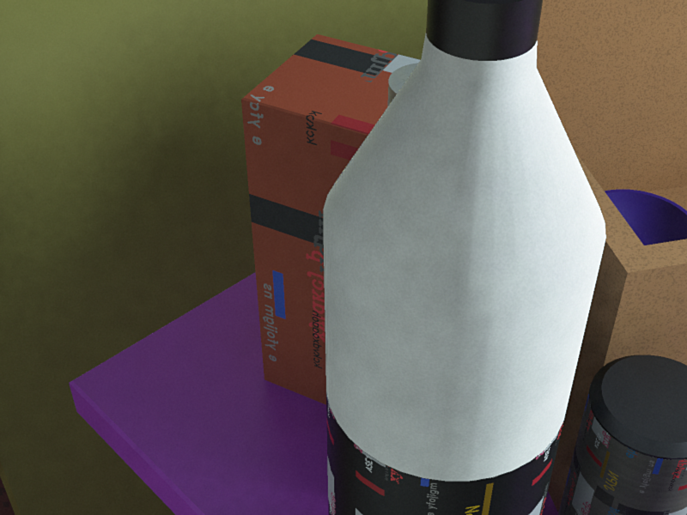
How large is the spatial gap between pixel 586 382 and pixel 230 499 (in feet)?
0.636

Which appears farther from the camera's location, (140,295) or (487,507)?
(140,295)

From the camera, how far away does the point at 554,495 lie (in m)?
0.489

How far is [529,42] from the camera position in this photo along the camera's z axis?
9.76 inches

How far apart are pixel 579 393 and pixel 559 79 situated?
9.80 inches

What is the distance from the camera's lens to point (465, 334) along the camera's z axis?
0.270 m

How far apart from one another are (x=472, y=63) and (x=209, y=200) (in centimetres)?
59.8

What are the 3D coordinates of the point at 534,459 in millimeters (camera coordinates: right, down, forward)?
(65, 69, 323)

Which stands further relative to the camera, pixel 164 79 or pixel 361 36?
pixel 361 36

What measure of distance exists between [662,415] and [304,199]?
188 mm

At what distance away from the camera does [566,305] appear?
0.906 feet

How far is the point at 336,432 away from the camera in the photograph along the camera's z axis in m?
0.339

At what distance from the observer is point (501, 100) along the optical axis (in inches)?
9.93

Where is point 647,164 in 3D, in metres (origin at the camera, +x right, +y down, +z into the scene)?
(0.216, -0.066, 0.674)

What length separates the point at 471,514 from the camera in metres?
0.328

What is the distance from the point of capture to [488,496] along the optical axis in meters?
0.323

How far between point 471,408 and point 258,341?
303mm

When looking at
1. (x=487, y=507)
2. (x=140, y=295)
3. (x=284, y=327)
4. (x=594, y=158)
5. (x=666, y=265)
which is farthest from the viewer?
(x=140, y=295)

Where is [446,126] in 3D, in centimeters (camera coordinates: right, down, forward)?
(2.8, -3.5, 25.5)

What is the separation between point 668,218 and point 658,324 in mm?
262

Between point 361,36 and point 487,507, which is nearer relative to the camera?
point 487,507

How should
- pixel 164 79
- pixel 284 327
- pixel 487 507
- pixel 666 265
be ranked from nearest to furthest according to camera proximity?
pixel 487 507 → pixel 666 265 → pixel 284 327 → pixel 164 79

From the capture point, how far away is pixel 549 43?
590 millimetres
